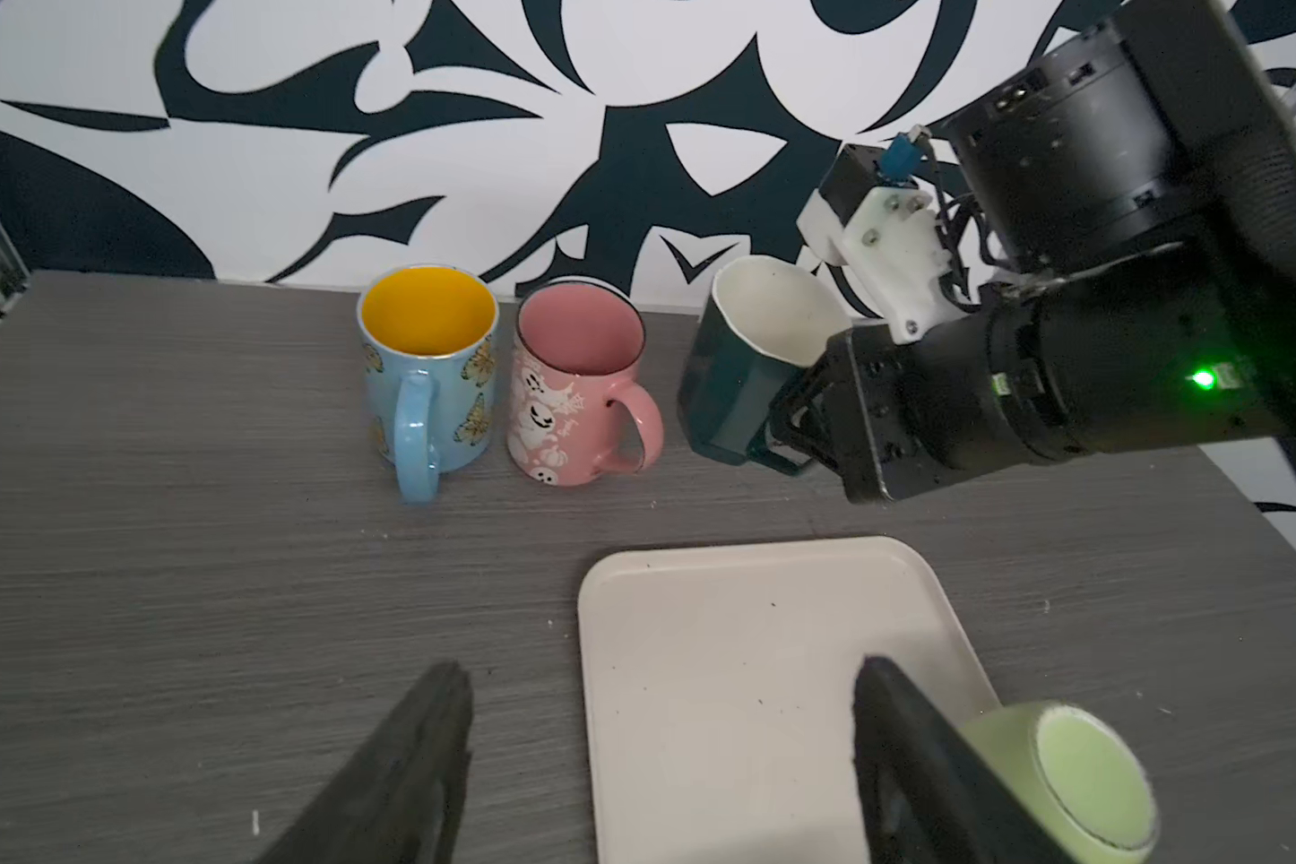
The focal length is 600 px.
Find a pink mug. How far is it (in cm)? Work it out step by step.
Location: (582, 325)
Edges: (512, 383), (636, 383)
Size in the image = 636 - 512 = 124 px
True size ≈ 8.1 cm
Depth = focal length * true size / size in the image = 600 * 8.1 / 124 = 39.2 cm
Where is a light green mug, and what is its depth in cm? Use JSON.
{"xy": [1054, 751], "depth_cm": 28.4}
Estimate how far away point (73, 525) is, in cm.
35.6
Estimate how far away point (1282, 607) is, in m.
0.521
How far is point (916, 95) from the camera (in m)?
0.564
